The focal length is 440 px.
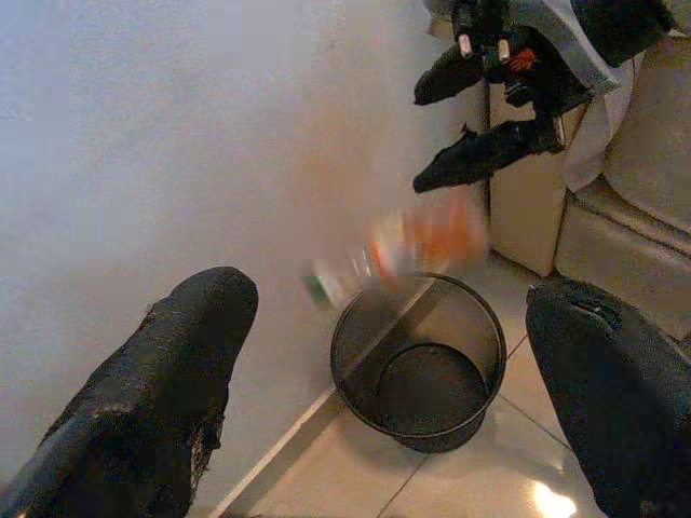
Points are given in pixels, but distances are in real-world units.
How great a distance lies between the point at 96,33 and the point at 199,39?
0.247ft

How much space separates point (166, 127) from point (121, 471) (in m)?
0.36

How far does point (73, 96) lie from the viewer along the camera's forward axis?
305 mm

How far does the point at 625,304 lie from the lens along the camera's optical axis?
8.0cm

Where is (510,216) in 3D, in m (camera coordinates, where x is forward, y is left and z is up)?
(0.861, -0.314, 0.082)

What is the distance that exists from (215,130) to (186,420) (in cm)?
37.1

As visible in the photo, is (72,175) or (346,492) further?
(346,492)

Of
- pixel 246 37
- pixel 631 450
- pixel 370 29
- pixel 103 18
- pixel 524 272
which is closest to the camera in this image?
pixel 631 450

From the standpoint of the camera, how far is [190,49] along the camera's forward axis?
1.130 ft

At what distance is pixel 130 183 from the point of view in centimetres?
36.5

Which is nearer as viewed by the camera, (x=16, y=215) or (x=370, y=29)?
(x=16, y=215)

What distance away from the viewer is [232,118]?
15.89 inches

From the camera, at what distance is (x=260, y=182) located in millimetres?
468

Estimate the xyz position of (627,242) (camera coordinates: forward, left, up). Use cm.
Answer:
(67.4, -42.8, 2.5)

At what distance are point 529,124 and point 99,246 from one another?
345mm

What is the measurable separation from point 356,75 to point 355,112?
0.04m

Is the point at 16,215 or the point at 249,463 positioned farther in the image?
the point at 249,463

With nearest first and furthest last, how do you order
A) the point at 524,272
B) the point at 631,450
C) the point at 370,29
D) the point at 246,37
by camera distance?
the point at 631,450 < the point at 246,37 < the point at 370,29 < the point at 524,272

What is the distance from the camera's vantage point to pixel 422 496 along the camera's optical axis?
78.5 centimetres

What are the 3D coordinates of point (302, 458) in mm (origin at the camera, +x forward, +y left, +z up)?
(850, 91, -387)

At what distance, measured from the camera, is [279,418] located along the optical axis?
761mm

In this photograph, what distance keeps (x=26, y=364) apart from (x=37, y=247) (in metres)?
0.11

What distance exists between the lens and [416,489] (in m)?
0.79
